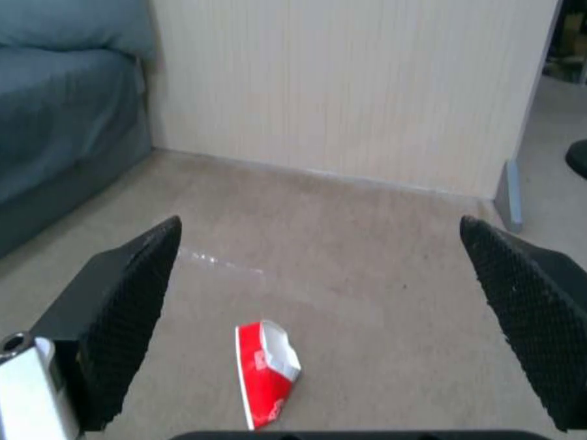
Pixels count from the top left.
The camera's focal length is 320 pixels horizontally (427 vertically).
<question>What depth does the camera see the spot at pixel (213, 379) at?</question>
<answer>21.7 inches</answer>
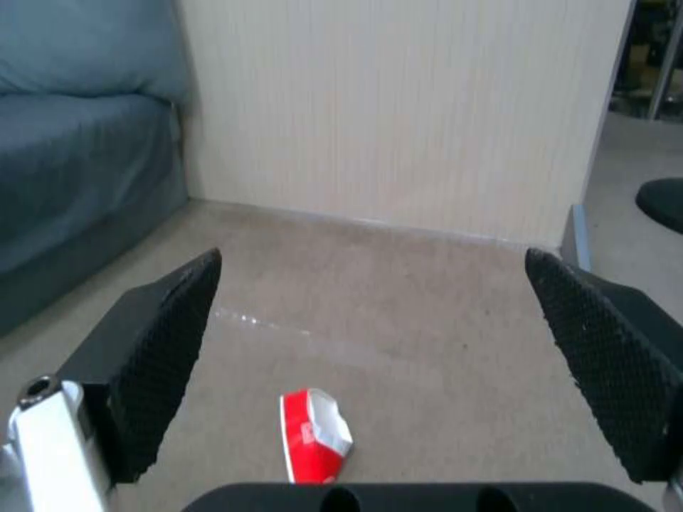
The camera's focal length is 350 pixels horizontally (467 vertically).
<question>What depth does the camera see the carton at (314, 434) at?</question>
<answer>21.1 inches</answer>
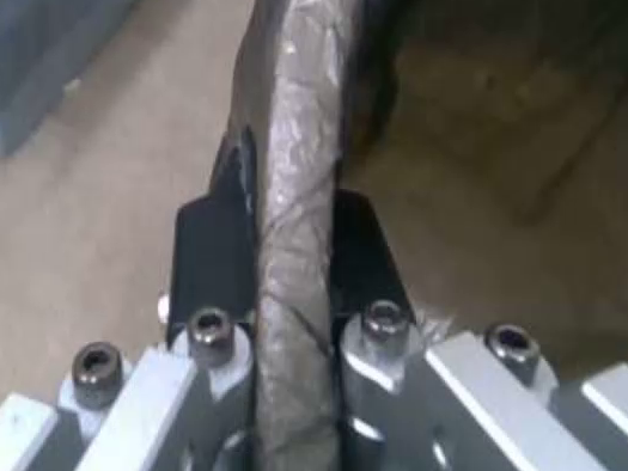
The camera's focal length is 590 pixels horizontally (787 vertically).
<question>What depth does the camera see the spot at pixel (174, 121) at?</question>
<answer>28.4 inches</answer>
